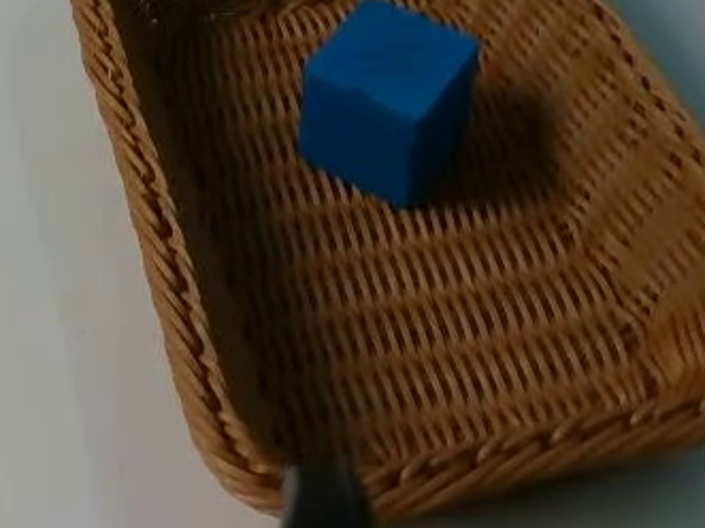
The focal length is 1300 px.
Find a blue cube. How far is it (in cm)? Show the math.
Pixel: (388, 99)
Opposite edges: (347, 182), (423, 15)
Size in pixels = √((423 − 347)² + (182 − 15)²) = 183 px
Real size ≈ 7.1 cm
Distance = focal length × real size ÷ size in pixels = 1300 × 7.1 ÷ 183 = 50.4 cm
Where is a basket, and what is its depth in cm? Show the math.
Pixel: (156, 175)
Opposite edges: (140, 241), (669, 93)
Size in pixels = √((669 − 140)² + (241 − 93)²) = 549 px
Real size ≈ 19.7 cm
Distance = focal length × real size ÷ size in pixels = 1300 × 19.7 ÷ 549 = 46.6 cm
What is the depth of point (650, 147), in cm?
46.8
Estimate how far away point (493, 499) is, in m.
0.44
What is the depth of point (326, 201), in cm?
51.4
